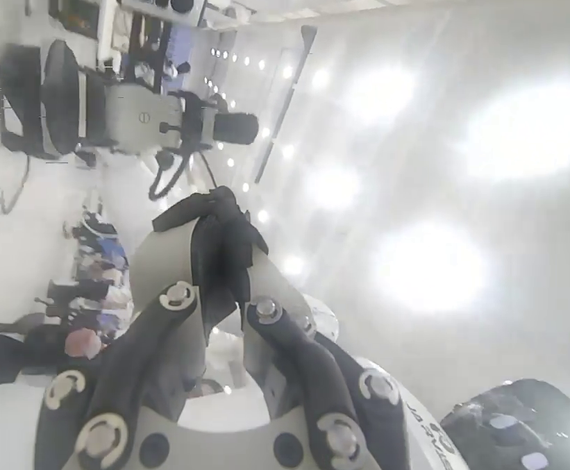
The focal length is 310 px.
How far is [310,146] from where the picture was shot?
5998 millimetres

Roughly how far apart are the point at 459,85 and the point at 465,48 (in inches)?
18.49

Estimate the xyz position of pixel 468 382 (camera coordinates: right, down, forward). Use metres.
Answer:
(2.346, 1.969, 4.728)

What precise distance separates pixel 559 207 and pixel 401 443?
5.19 meters

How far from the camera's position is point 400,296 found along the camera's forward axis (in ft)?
17.03

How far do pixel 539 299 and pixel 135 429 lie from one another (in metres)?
5.26

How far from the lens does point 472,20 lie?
4.66 m

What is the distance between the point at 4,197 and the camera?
1.82 m

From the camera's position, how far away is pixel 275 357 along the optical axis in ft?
0.27

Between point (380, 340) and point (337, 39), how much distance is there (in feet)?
16.92

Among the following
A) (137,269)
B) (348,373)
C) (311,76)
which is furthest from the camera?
(311,76)

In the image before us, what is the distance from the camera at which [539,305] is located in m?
4.35

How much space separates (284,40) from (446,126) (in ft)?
11.79

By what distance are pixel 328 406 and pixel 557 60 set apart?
5.56 metres

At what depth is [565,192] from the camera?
13.884 feet

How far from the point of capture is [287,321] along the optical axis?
0.09 meters

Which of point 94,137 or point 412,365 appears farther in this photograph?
point 412,365

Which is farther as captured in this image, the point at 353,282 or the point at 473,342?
the point at 353,282

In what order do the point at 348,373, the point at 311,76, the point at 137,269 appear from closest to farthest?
the point at 348,373 < the point at 137,269 < the point at 311,76

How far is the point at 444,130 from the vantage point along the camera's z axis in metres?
4.86

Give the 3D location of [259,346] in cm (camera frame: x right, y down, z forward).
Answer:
(-0.8, 3.1, 8.7)

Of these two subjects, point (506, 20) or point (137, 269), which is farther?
point (506, 20)

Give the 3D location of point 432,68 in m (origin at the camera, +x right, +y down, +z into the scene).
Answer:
(2.037, -2.415, 4.927)
